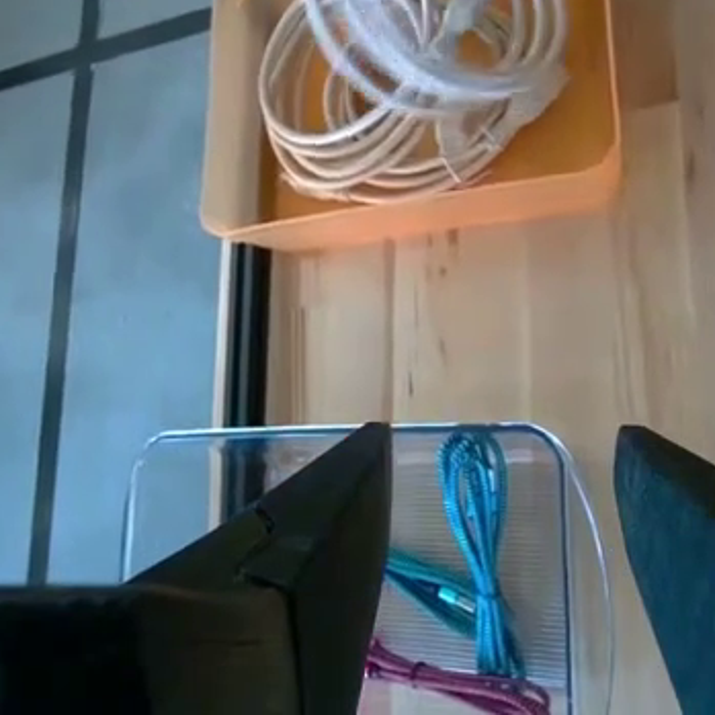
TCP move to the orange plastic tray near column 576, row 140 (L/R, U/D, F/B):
6.4 centimetres to the right; 3.9 centimetres up; 32.0 centimetres forward.
